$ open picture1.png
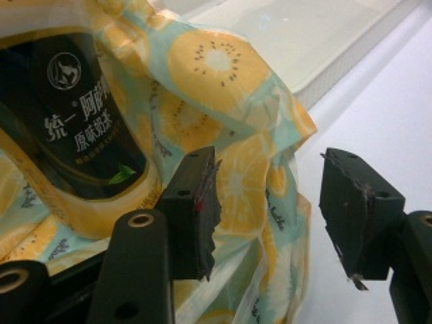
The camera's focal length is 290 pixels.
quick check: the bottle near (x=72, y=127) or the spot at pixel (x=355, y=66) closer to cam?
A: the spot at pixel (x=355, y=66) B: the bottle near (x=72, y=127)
B
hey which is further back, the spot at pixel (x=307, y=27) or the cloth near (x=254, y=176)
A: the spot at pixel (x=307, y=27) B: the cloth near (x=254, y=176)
A
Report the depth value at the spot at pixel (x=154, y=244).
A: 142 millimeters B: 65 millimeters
B
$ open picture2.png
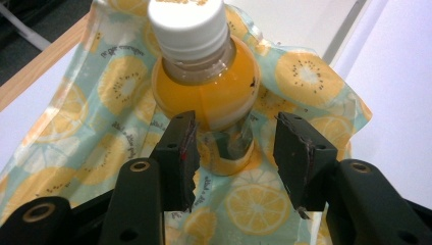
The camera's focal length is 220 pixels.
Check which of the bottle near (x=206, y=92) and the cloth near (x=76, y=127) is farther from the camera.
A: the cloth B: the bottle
A
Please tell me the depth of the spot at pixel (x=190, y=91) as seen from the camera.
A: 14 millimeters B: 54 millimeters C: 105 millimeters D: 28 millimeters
C
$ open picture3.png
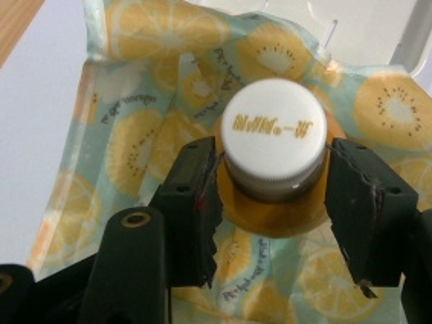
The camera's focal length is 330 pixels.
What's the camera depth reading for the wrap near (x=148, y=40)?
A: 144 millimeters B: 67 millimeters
A
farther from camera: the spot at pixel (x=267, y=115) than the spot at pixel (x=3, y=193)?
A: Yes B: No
B
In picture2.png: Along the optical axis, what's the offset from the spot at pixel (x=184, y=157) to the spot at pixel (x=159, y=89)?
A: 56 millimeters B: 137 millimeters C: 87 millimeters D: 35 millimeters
D
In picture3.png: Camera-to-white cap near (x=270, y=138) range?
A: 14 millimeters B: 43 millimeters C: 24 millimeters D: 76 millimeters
D
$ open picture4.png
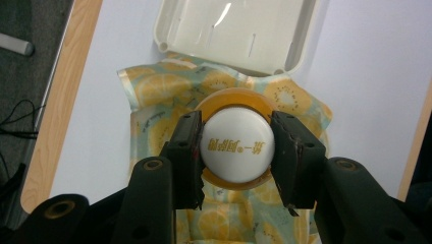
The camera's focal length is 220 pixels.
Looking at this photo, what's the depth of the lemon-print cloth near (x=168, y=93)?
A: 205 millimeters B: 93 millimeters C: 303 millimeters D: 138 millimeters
A
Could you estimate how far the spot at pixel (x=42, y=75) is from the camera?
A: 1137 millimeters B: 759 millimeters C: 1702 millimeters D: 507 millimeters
A
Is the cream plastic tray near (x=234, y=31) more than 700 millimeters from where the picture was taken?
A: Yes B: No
B
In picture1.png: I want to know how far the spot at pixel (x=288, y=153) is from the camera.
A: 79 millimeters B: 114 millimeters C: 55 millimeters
B
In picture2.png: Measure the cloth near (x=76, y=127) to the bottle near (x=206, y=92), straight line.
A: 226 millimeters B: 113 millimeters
B
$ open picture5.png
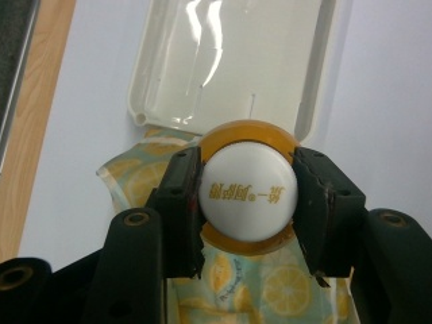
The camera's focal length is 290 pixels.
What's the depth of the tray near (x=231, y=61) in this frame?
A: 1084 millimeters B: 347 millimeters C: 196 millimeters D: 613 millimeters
B
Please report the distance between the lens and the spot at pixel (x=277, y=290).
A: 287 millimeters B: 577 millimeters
A
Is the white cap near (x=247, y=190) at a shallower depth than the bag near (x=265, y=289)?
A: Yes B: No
A
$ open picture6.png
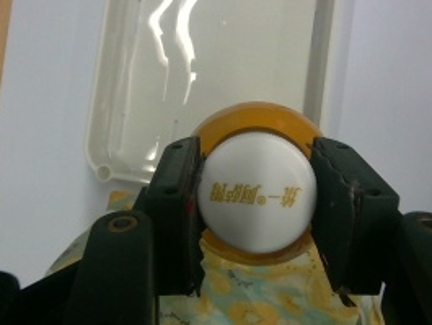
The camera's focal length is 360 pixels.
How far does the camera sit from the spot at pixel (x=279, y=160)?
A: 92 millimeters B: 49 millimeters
A
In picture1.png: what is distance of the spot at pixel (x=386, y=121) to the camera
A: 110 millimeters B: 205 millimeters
B
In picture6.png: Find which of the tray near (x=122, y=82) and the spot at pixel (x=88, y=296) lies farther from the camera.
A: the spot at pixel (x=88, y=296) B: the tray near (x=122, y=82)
B
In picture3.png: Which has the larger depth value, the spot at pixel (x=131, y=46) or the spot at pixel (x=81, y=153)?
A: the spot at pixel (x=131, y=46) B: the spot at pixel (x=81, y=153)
B
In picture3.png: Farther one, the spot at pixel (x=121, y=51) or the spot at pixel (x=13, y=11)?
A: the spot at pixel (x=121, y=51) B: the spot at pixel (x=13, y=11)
B
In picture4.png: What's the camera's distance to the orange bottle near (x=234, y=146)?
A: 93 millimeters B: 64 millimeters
A
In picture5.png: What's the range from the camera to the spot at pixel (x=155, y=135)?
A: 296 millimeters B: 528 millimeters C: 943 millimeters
A
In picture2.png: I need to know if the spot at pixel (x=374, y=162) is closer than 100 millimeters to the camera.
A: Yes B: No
B
